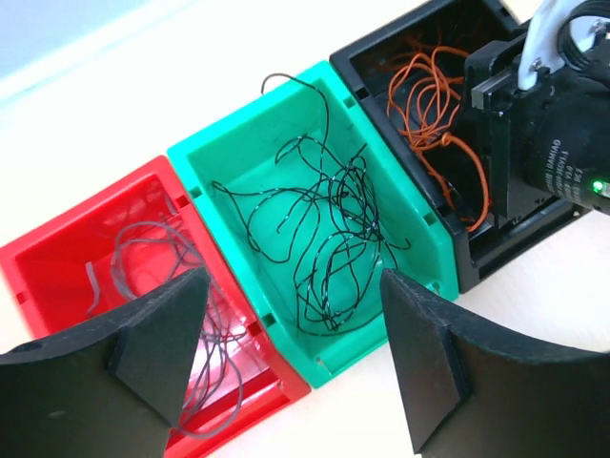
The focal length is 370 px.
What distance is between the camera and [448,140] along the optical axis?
21.3 cm

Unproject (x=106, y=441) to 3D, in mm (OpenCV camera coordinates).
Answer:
(-42, 44, 78)

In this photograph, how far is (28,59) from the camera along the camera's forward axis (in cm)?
32.6

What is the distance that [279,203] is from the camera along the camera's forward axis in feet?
0.985

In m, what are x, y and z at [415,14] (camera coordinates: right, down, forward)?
(0.071, -0.144, 0.243)

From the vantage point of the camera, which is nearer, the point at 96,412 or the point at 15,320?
the point at 96,412

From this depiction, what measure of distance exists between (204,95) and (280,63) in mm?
72

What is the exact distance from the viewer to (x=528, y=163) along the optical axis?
17.8 centimetres

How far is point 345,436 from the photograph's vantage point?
275 mm

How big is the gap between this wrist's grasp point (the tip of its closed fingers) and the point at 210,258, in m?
0.089

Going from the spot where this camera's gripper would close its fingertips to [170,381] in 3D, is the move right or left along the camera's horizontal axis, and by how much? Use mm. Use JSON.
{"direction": "left", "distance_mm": 35}

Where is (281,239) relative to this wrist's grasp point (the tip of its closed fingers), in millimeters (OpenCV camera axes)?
(-15, -13, 146)

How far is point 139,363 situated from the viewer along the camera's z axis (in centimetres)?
9.1

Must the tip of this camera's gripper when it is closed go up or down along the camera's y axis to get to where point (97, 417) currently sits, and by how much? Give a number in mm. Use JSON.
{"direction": "down", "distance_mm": 20}

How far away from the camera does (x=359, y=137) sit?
238 mm

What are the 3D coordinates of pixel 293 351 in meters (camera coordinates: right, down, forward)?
(-0.009, 0.069, 0.219)

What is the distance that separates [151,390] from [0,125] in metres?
0.350

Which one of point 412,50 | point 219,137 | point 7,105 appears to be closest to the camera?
point 219,137

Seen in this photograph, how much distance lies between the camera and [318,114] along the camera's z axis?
0.895ft

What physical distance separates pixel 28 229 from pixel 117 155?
0.096 metres

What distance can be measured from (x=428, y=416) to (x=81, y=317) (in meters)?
0.237

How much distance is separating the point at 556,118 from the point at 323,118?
152 mm

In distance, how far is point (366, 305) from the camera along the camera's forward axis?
11.21 inches

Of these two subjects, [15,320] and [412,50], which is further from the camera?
[15,320]

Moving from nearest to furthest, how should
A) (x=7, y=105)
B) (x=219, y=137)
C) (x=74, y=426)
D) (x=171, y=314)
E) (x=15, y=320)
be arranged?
(x=74, y=426) < (x=171, y=314) < (x=219, y=137) < (x=15, y=320) < (x=7, y=105)

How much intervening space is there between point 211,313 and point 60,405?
0.231 metres

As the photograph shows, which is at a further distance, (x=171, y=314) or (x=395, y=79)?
(x=395, y=79)
